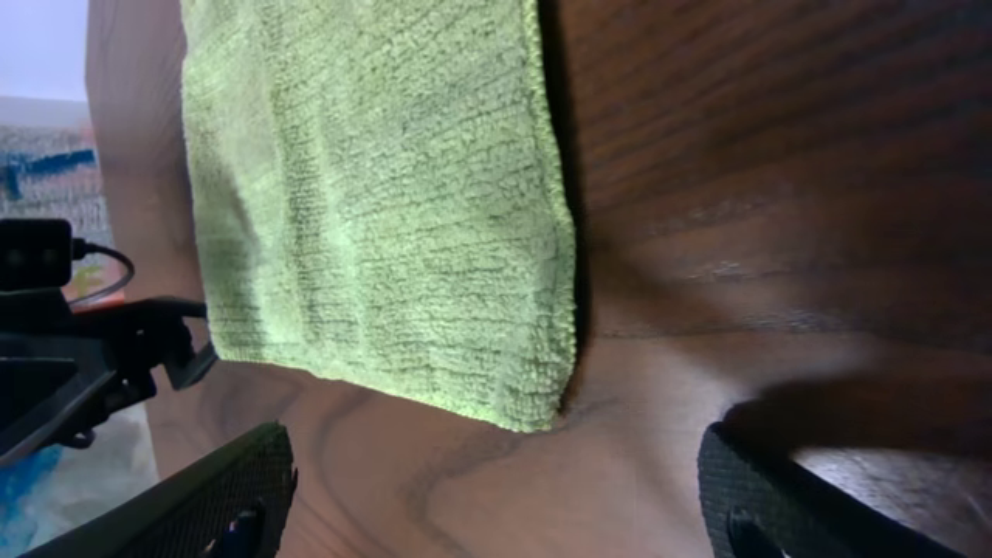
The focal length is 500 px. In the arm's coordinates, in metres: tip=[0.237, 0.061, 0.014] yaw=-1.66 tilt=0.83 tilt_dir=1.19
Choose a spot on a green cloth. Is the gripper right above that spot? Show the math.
Green cloth: pixel (388, 233)
Spot straight below the gripper: (592, 407)
Error right in the picture ≈ -0.075 m
Error up in the picture ≈ 0.033 m
Picture right, in the arm's axes = (cos(yaw), sin(yaw)) = (cos(-1.66), sin(-1.66)) = (-0.089, -0.996)
Picture up, in the arm's axes = (-sin(yaw), cos(yaw)) = (0.996, -0.089)
Move = error right × picture right + error up × picture up = -0.075 × (-0.089, -0.996) + 0.033 × (0.996, -0.089) = (0.040, 0.072) m
Goal = tip + move = (0.237, 0.061) + (0.040, 0.072) = (0.277, 0.133) m
Distance to move = √(0.040² + 0.072²) = 0.082 m
Lined up (within 0.02 m)? 0.082 ≥ 0.02, so no
